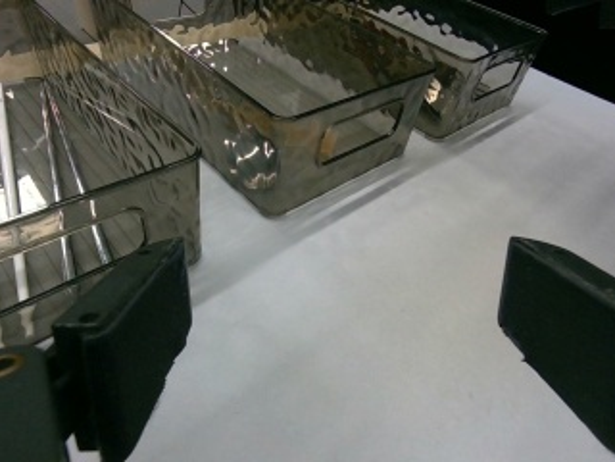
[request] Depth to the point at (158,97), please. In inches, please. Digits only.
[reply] 12.8
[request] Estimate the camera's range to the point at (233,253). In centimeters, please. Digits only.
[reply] 25.5
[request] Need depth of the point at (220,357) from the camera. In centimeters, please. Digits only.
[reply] 20.7
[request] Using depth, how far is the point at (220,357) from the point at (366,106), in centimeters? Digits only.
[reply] 17.4
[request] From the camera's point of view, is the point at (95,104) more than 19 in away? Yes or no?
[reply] no
